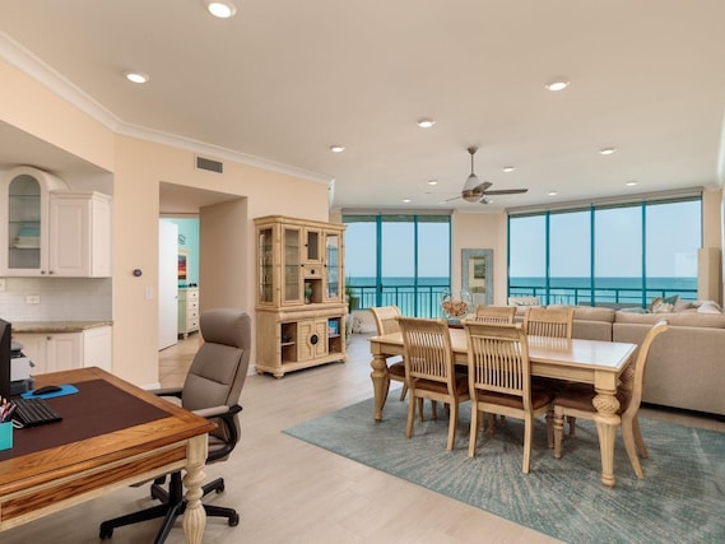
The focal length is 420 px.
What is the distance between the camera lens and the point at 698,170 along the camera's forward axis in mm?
5754

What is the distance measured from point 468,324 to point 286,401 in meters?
2.26

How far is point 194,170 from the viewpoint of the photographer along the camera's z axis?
472 cm

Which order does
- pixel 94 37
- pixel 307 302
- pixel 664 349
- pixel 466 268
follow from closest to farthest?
pixel 94 37
pixel 664 349
pixel 307 302
pixel 466 268

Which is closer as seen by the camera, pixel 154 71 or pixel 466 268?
pixel 154 71

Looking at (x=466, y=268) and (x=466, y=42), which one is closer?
(x=466, y=42)

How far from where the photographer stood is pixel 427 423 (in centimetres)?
361

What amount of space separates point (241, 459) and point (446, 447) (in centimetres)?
146

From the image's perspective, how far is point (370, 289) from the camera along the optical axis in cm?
955

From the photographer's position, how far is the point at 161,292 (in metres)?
7.31

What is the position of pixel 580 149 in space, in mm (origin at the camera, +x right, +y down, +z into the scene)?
(2548, -1429, 4890)

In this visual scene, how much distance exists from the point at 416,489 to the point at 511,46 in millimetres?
2830

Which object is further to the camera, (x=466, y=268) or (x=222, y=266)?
(x=466, y=268)

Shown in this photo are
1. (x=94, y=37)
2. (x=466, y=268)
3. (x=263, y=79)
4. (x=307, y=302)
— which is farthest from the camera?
(x=466, y=268)

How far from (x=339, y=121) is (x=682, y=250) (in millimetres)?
6871

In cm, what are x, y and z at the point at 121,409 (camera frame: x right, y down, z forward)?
(-99, 57, 175)

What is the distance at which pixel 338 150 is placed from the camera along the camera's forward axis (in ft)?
16.2

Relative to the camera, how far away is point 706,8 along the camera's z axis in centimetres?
228

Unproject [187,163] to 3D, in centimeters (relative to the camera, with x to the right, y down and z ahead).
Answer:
(-192, -120, 467)

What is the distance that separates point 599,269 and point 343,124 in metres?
6.51

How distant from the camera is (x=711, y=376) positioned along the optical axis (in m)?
3.55

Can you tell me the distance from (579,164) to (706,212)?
3.01m

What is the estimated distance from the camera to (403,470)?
2747 mm
